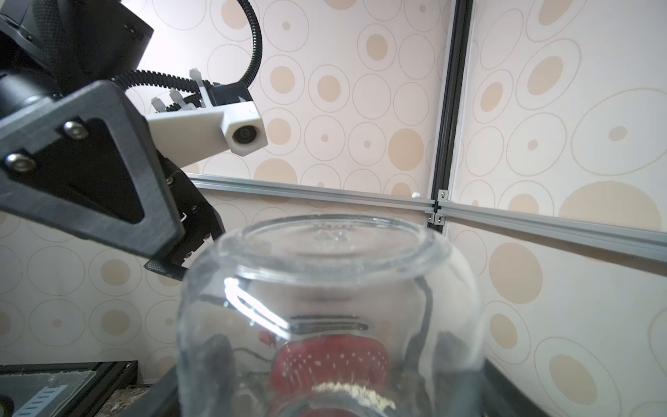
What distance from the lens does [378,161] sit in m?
0.618

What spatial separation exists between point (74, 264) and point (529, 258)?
36.31 inches

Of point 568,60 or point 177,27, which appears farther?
point 177,27

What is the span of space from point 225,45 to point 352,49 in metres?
0.292

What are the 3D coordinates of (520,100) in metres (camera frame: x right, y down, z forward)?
(0.369, -0.195, 0.457)

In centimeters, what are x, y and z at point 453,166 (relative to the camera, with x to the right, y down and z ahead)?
(32.4, -10.0, 62.1)

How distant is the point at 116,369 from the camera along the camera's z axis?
522 mm

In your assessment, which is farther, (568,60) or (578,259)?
(568,60)

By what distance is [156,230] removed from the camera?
3.95 inches

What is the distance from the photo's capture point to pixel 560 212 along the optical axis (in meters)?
0.376

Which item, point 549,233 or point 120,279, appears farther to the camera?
point 120,279

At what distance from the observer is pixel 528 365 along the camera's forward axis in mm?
410

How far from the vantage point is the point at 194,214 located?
0.686ft

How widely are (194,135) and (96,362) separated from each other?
26.64 inches

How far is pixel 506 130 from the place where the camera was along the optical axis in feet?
1.580

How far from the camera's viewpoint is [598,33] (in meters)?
0.347

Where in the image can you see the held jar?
(325, 307)

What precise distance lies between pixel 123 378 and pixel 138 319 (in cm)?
11.0
